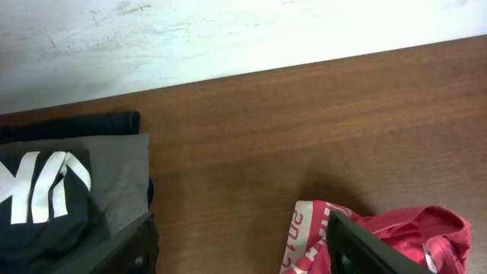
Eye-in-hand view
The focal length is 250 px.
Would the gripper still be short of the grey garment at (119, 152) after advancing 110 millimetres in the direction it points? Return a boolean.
true

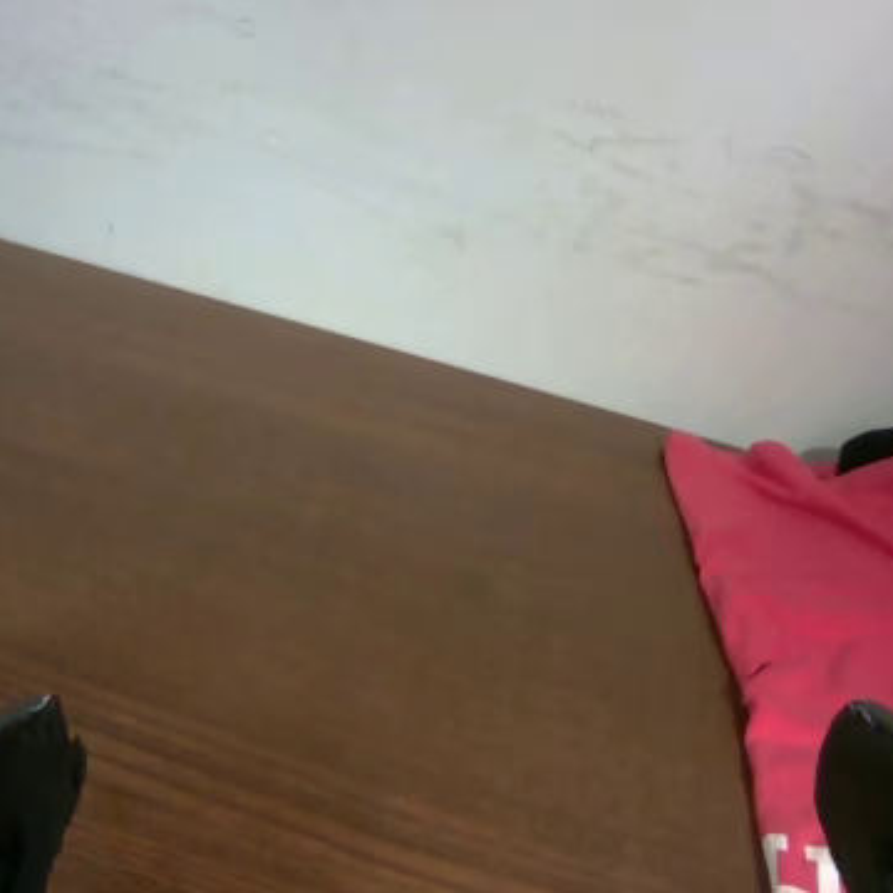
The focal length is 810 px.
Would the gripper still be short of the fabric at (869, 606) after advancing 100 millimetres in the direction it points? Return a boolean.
true

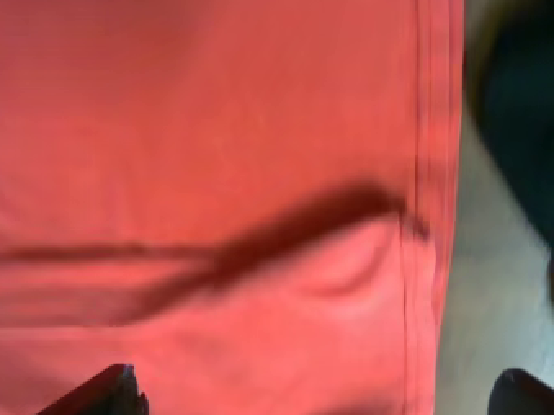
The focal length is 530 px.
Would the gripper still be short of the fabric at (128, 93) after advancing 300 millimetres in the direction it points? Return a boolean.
false

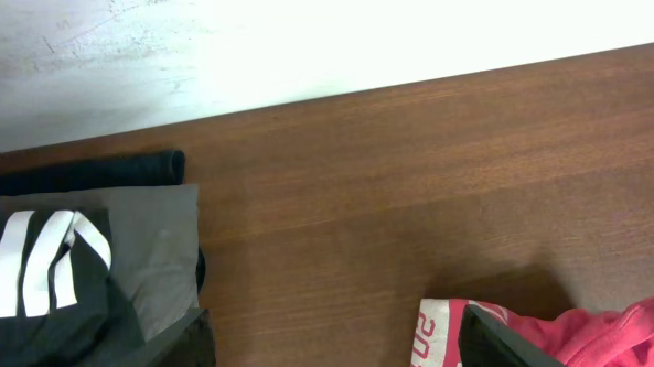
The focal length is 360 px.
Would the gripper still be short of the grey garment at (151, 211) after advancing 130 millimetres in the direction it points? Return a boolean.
true

